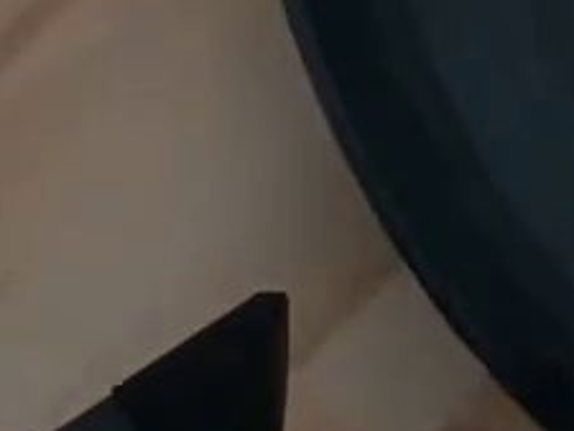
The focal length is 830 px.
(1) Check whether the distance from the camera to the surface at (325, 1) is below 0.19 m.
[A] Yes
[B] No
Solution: [A] Yes
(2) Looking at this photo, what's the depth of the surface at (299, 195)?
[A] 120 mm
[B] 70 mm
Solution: [A] 120 mm
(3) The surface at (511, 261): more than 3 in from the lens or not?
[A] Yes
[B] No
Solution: [A] Yes
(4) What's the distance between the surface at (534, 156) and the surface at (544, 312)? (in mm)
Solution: 22 mm
